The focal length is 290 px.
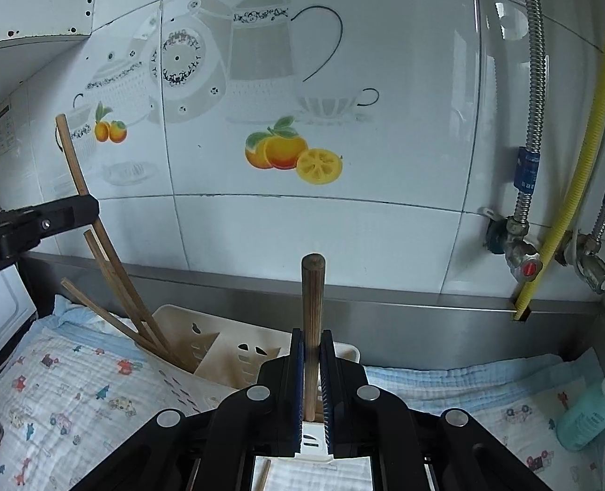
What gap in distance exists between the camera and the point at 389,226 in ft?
0.98

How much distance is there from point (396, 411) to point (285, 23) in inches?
11.88

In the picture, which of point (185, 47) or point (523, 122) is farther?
point (185, 47)

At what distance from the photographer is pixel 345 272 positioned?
334mm

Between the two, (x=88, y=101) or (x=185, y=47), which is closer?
(x=185, y=47)

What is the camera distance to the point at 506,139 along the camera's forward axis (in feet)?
0.74

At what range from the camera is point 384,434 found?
0.06 m

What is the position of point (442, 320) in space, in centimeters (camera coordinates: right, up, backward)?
(16.9, -8.8, -30.9)

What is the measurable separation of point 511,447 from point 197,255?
47.8 cm

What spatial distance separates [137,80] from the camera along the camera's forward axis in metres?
0.26

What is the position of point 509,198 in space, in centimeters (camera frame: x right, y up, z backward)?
(22.4, 5.6, -25.2)

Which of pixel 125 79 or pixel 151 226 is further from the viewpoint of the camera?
pixel 151 226

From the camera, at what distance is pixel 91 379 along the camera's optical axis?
0.31 m

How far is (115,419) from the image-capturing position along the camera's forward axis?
0.871ft

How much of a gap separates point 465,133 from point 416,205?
0.09 meters

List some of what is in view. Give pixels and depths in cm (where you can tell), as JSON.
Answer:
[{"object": "white appliance", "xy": [9, 308]}, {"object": "patterned cloth", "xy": [65, 406]}, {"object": "holder", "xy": [210, 355], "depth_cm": 23.9}, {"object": "teal soap bottle", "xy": [599, 411]}]

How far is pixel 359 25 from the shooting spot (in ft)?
0.68

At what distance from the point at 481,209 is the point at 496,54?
0.560 ft
